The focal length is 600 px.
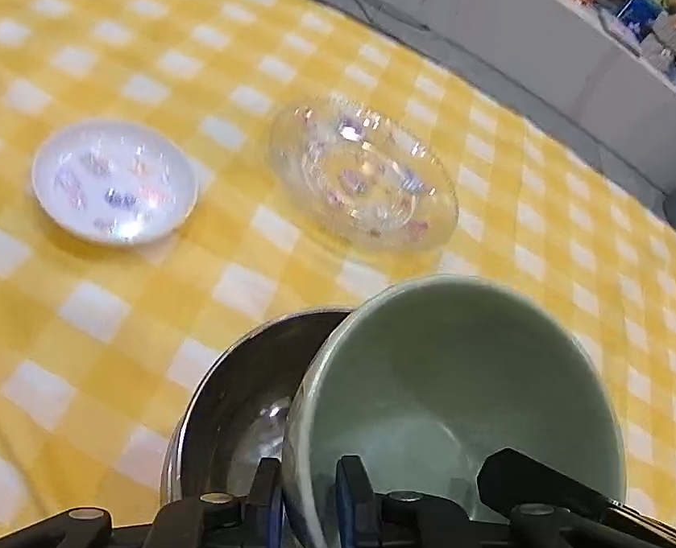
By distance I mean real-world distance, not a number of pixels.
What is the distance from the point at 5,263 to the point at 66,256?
0.033 m

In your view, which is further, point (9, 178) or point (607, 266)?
point (607, 266)

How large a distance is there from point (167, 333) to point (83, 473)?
84 mm

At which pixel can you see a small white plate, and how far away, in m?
(115, 183), 0.326 m

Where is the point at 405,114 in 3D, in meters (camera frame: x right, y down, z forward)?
(0.059, -0.139, 0.510)

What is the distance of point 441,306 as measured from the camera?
0.513ft

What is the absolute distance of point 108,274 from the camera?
293 mm

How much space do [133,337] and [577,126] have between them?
5.689ft

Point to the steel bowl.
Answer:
(234, 412)

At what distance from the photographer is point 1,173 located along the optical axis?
298 mm

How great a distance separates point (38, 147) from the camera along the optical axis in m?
0.319

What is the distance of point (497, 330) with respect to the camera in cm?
16.2

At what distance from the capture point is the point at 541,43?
158.0 cm

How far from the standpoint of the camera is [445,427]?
177 mm

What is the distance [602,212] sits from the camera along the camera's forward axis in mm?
579

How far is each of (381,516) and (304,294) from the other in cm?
24.2

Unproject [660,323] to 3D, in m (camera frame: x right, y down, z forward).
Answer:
(0.307, 0.041, 0.512)

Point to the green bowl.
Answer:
(456, 404)

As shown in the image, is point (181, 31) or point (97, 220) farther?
point (181, 31)
